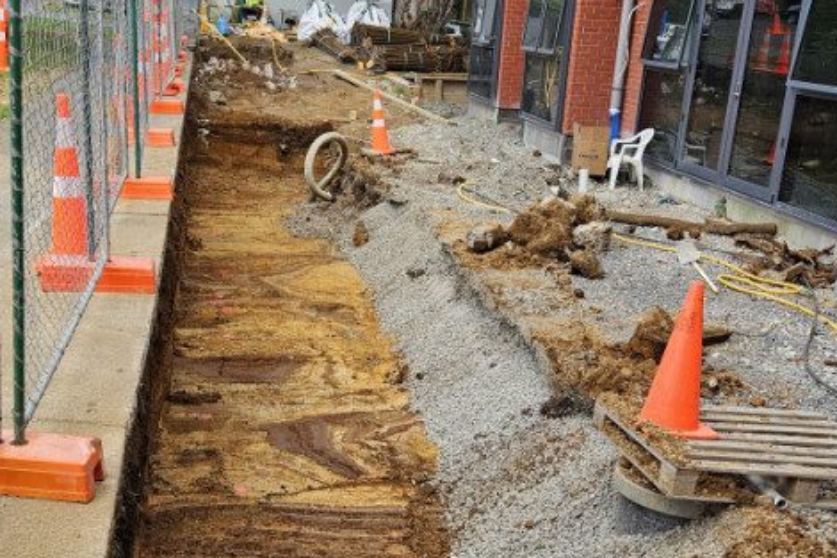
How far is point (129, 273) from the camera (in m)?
6.117
